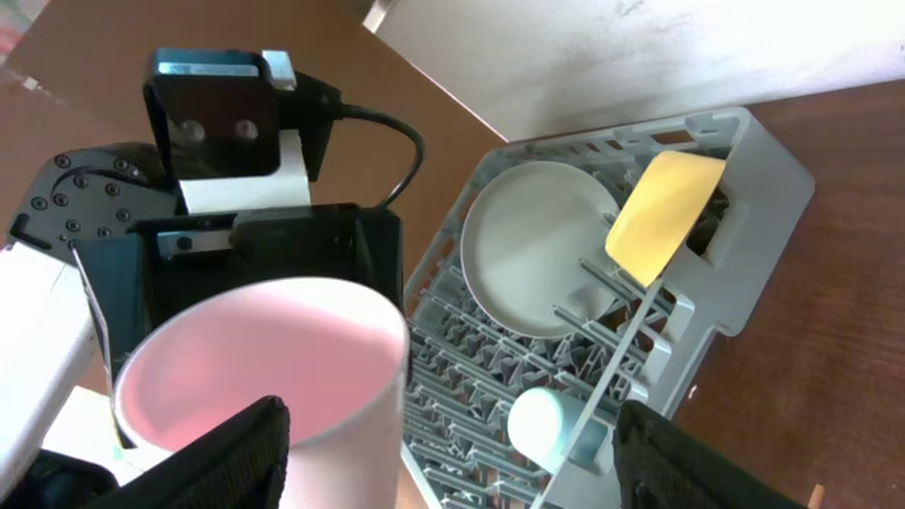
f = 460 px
> Along the tool's pointing axis, how far past the tip is the pink cup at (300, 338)?
[A] 8.4cm [B] 4.4cm
[B] 4.4cm
> how far left or right do the fingers have to go to be in line with the pink cup
[A] right by 4.5cm [B] left by 4.5cm
[B] left by 4.5cm
